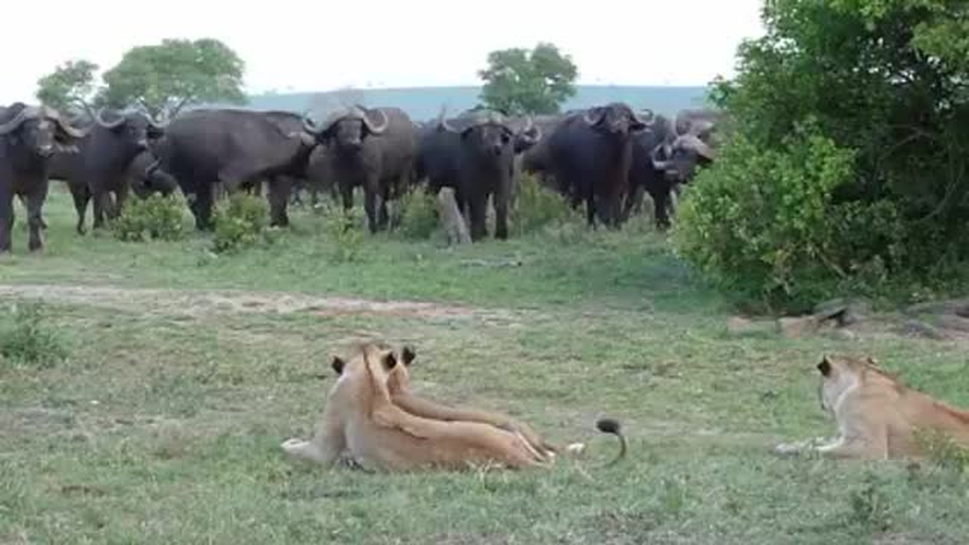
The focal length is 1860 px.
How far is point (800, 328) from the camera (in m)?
15.20
